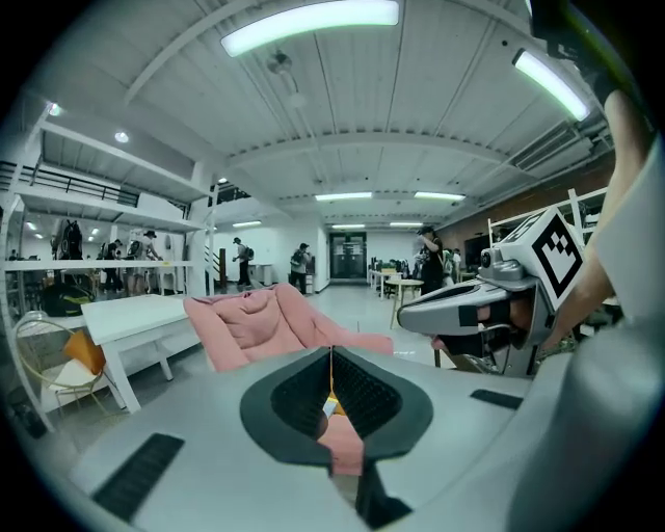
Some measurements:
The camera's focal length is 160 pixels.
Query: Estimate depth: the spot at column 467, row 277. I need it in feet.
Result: Maybe 11.7 ft.
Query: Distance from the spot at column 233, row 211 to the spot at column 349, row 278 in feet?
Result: Looks like 14.2 ft.
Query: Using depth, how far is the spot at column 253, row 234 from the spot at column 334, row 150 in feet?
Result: approx 12.4 ft
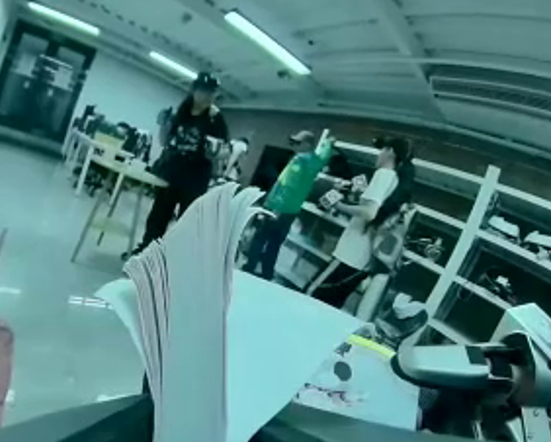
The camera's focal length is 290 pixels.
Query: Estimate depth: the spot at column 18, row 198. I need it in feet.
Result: Maybe 7.0 ft.
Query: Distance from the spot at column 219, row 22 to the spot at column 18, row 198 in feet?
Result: Looks like 10.5 ft.
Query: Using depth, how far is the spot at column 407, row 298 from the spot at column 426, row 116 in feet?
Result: approx 7.7 ft
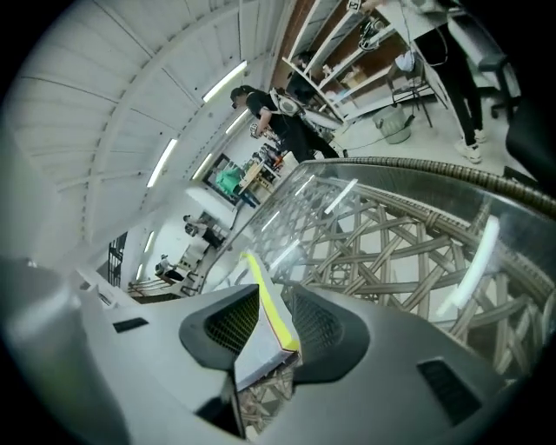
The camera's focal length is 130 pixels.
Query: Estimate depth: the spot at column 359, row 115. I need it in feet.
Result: Maybe 6.7 ft.
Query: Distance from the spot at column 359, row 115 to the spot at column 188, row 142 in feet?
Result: Looks like 14.7 ft.
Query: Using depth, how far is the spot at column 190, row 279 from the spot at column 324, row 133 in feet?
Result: approx 13.3 ft
